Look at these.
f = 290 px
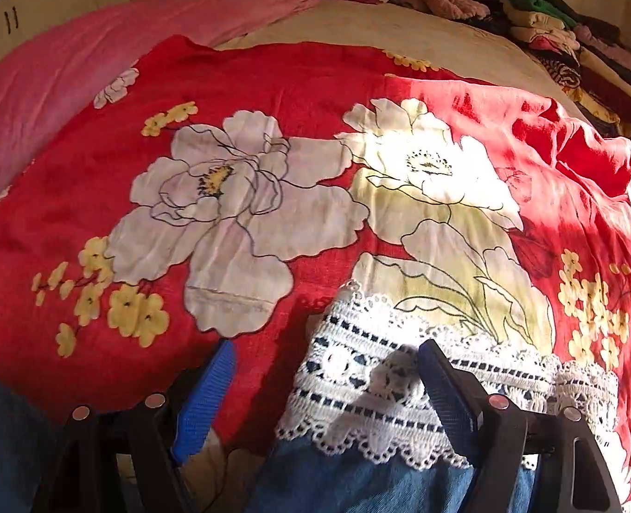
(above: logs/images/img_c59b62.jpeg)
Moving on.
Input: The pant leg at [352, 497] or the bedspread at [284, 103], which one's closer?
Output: Checking the bedspread at [284, 103] against the pant leg at [352, 497], the one with less depth is the pant leg.
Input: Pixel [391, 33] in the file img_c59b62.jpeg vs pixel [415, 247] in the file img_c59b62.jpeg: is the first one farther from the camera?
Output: Yes.
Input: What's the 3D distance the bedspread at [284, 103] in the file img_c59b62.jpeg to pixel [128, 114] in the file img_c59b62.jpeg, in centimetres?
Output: Measured point to point, the bedspread at [284, 103] in the file img_c59b62.jpeg and pixel [128, 114] in the file img_c59b62.jpeg are 18.5 centimeters apart.
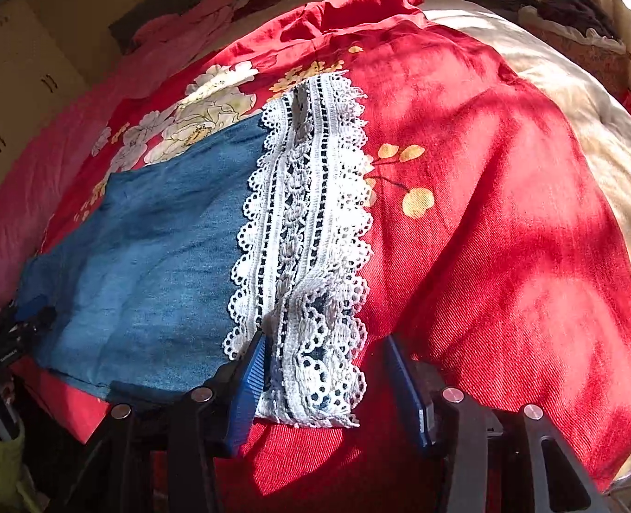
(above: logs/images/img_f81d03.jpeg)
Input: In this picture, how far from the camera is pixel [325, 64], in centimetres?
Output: The distance between the lens and pixel [325, 64] is 27.4 centimeters.
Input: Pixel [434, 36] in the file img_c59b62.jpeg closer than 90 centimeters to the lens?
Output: Yes.
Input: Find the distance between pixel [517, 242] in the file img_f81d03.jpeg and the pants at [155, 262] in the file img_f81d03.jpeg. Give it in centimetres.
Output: A string stretched from pixel [517, 242] in the file img_f81d03.jpeg to the pants at [155, 262] in the file img_f81d03.jpeg would measure 21.5 centimeters.
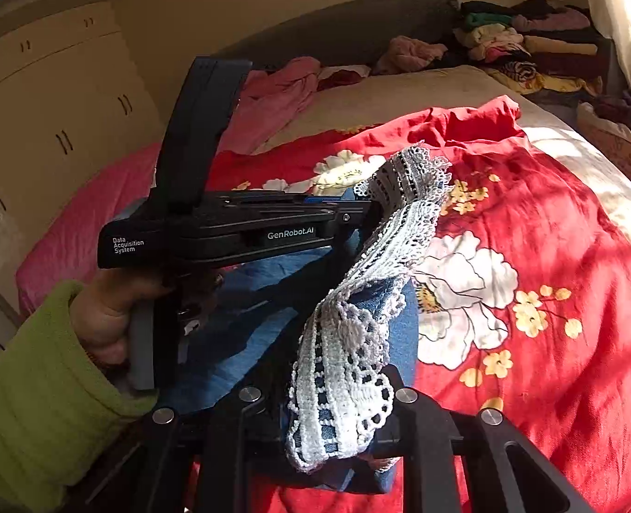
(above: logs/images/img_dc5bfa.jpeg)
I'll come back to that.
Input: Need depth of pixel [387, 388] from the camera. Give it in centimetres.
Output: The z-distance from the camera to pixel [387, 388] is 8.0 centimeters.
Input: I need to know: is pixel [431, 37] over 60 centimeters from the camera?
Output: Yes.
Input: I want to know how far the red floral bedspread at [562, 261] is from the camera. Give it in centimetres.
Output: The distance between the lens and the red floral bedspread at [562, 261] is 19.1 centimeters.
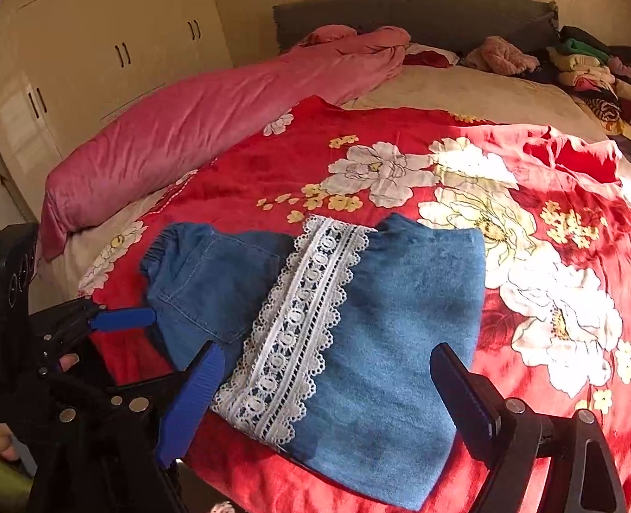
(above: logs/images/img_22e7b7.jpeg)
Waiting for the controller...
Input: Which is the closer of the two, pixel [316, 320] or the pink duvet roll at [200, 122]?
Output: Between the pink duvet roll at [200, 122] and pixel [316, 320], the nearer to the camera turns out to be pixel [316, 320].
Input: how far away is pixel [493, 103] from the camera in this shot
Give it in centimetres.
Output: From the viewpoint of this photo, pixel [493, 103] is 67.0 centimeters away.
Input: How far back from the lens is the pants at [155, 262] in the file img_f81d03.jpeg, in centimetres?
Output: The pants at [155, 262] in the file img_f81d03.jpeg appears at a camera distance of 18.1 centimeters.
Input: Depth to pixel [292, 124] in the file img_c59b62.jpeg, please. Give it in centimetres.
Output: Pixel [292, 124] in the file img_c59b62.jpeg lies at roughly 20.0 centimeters from the camera.
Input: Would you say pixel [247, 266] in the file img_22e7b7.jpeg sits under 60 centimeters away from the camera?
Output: Yes.
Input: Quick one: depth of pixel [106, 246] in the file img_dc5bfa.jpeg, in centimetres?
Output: The distance from the camera to pixel [106, 246] in the file img_dc5bfa.jpeg comes out to 10.3 centimeters.
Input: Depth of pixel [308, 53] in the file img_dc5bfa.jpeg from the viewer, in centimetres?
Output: The camera sees pixel [308, 53] in the file img_dc5bfa.jpeg at a depth of 164.1 centimeters.
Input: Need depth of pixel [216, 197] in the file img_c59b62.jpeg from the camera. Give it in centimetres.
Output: Pixel [216, 197] in the file img_c59b62.jpeg has a depth from the camera of 16.2 centimeters.
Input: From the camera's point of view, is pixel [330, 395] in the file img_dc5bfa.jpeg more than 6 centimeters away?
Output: Yes.
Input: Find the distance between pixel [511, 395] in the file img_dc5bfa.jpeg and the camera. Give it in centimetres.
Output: As far as I can tell, pixel [511, 395] in the file img_dc5bfa.jpeg is 14.1 centimeters from the camera.
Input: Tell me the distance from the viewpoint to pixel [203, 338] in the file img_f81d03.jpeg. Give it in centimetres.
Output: The distance from the camera to pixel [203, 338] in the file img_f81d03.jpeg is 13.5 centimeters.
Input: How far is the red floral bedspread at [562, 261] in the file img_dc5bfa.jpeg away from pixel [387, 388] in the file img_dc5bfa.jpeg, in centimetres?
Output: Between the red floral bedspread at [562, 261] in the file img_dc5bfa.jpeg and pixel [387, 388] in the file img_dc5bfa.jpeg, the distance is 23.8 centimeters.
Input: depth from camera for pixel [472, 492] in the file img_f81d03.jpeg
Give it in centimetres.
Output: The camera depth at pixel [472, 492] in the file img_f81d03.jpeg is 3.6 centimeters.
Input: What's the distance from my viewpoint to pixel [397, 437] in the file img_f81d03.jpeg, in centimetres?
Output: As far as I can tell, pixel [397, 437] in the file img_f81d03.jpeg is 8.3 centimeters from the camera.
